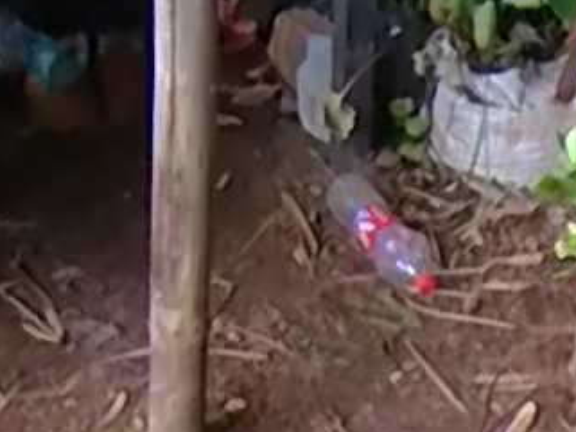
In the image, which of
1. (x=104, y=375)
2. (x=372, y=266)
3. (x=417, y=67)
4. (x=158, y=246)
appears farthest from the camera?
(x=417, y=67)

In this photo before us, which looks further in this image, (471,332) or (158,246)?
(471,332)

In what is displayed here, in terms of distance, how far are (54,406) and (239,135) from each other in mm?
868

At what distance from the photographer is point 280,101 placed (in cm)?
230.7

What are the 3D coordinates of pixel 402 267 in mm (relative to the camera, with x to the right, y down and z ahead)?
(187, 84, 1737)

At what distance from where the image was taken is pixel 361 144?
2.141 metres

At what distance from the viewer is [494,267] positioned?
6.006 feet

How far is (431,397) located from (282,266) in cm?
48.3

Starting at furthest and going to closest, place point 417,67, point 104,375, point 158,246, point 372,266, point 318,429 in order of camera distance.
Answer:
point 417,67
point 372,266
point 104,375
point 318,429
point 158,246

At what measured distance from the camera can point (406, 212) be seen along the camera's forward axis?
1.980 m

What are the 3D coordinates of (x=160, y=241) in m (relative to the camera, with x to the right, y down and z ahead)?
(-0.137, 0.027, 1.203)

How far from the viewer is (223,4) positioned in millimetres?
2695

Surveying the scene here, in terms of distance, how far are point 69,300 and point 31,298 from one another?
0.057 metres

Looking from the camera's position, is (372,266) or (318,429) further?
(372,266)

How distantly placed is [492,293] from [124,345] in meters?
0.598

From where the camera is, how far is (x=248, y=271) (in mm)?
1894

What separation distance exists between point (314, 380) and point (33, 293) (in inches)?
20.02

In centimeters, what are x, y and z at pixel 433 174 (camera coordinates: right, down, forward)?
(28.9, -8.2, 211.6)

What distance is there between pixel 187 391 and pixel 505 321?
60.0cm

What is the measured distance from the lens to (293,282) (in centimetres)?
184.1

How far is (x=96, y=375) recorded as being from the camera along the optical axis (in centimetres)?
158.2

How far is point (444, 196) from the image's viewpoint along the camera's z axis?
2074mm

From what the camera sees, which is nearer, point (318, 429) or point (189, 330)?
point (189, 330)
